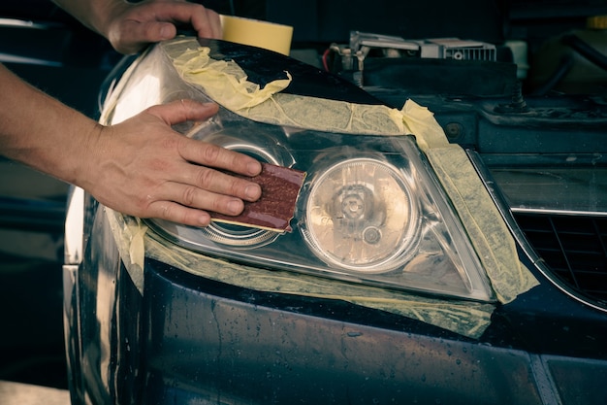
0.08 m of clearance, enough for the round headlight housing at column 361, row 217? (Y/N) N
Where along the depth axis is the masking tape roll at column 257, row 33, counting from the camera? 138.4 cm
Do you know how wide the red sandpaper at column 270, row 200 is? 6.7 cm
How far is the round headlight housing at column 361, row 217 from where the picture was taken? 105.0 cm
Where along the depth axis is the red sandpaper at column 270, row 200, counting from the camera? 104.9 cm
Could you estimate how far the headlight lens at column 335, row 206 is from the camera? 105.3 cm
